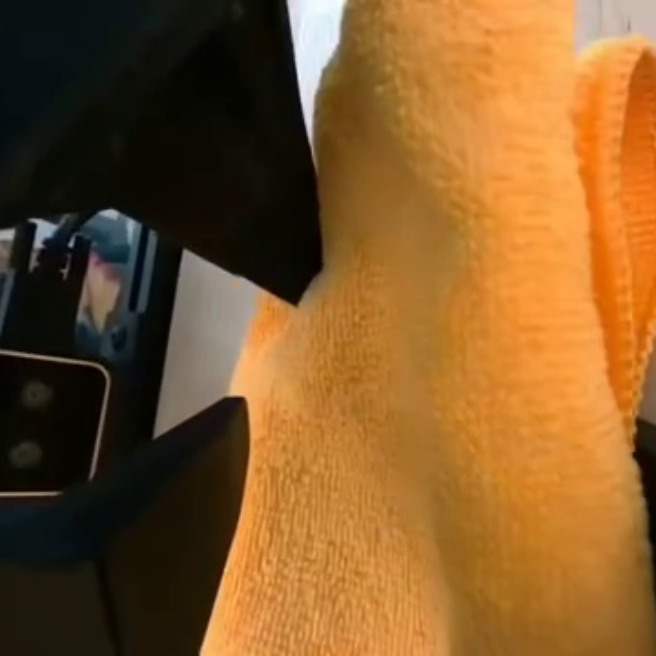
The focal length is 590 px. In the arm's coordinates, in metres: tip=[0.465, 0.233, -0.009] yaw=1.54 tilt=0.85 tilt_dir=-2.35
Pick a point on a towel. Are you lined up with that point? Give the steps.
Towel: pixel (461, 401)
Going straight down, the gripper lands at: (427, 430)
Error right in the picture: about 0.021 m
Error up in the picture: about 0.004 m
Picture right, in the arm's axes = (cos(yaw), sin(yaw)) = (cos(1.54), sin(1.54)) = (0.031, 1.000)
Picture up, in the arm's axes = (-sin(yaw), cos(yaw)) = (-1.000, 0.031)
Move = error right * picture right + error up * picture up = 0.021 * (0.031, 1.000) + 0.004 * (-1.000, 0.031) = (-0.003, 0.021) m
Target = tip + move = (0.465, 0.233) + (-0.003, 0.021) = (0.462, 0.254) m
Distance to move = sqrt((-0.003)^2 + 0.021^2) = 0.021 m
Lined up (within 0.02 m)? 0.021 >= 0.02, so no
